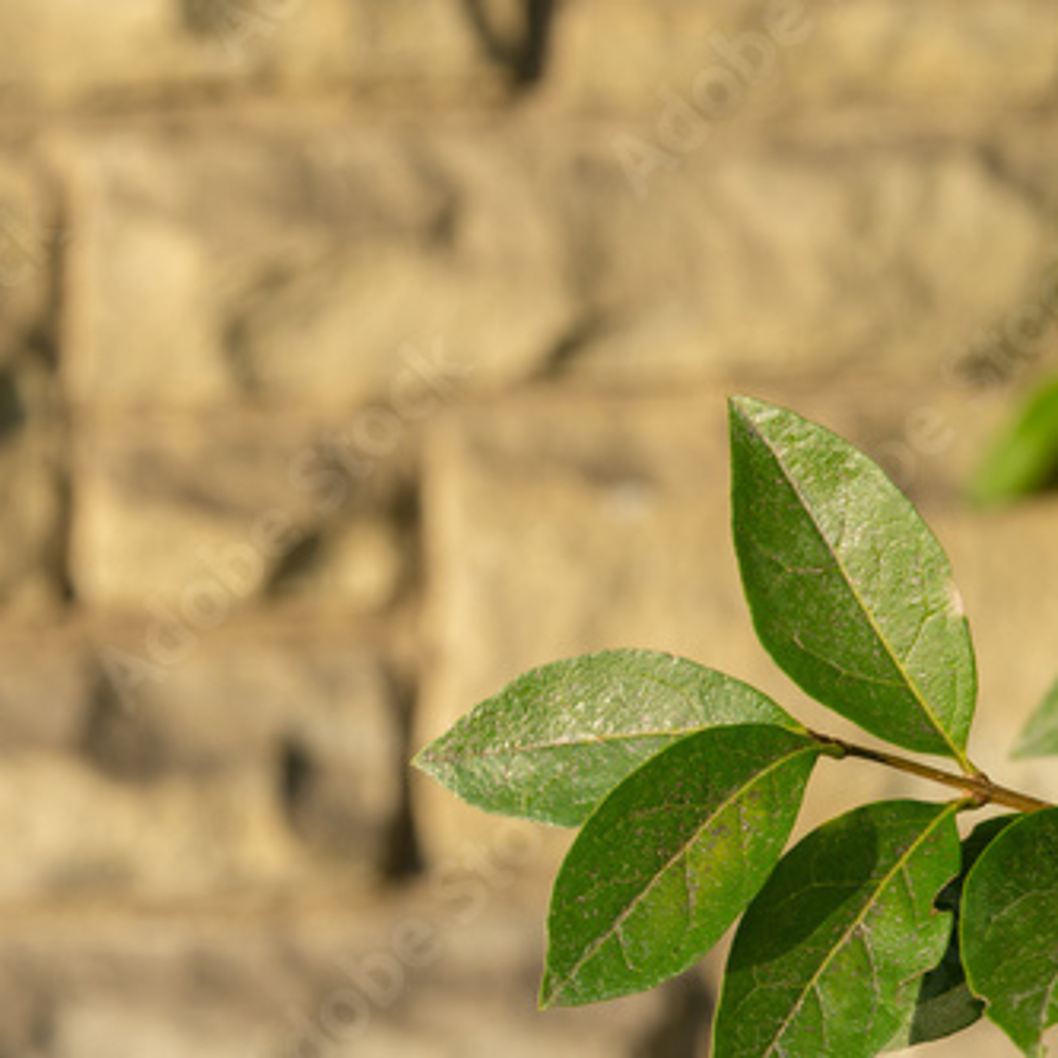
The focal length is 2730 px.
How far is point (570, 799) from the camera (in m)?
0.376
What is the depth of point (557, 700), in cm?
37.6
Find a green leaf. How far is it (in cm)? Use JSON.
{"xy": [586, 732], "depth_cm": 37.6}
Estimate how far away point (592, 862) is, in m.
0.363
